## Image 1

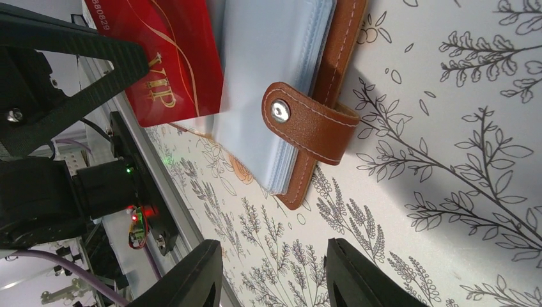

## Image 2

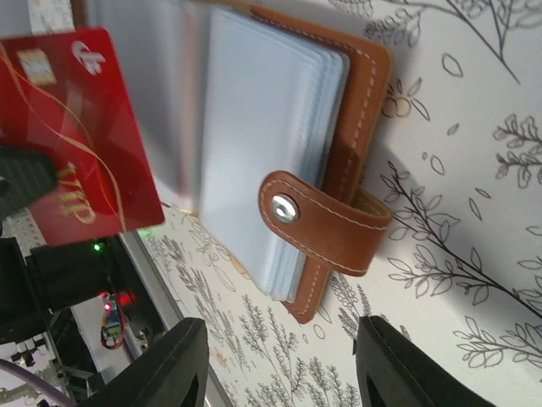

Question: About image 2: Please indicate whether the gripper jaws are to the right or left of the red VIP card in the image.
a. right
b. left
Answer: a. right

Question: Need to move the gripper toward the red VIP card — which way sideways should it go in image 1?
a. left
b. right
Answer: a. left

